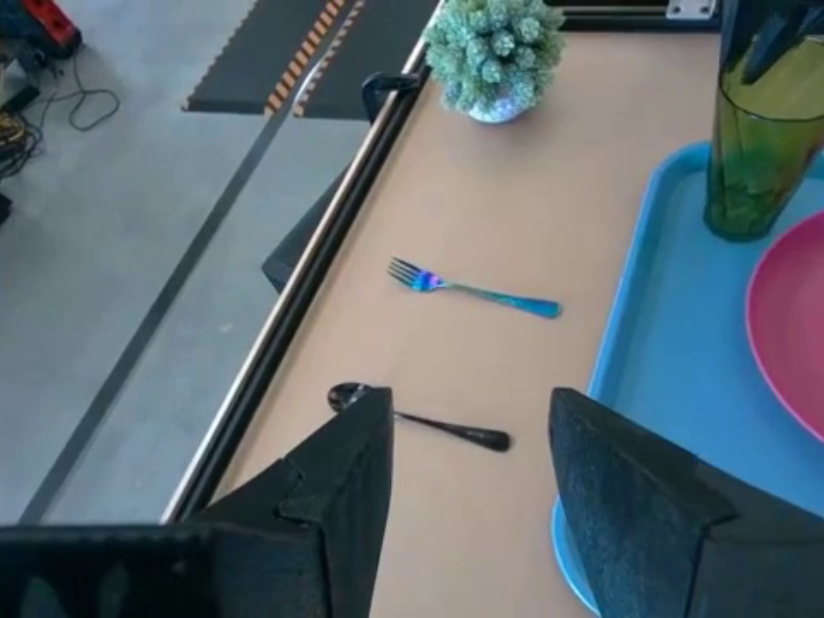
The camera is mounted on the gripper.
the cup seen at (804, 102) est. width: 8.3 centimetres.
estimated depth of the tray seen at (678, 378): 46.2 centimetres.
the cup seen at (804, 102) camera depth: 42.1 centimetres.
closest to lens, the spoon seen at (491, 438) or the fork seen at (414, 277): The spoon.
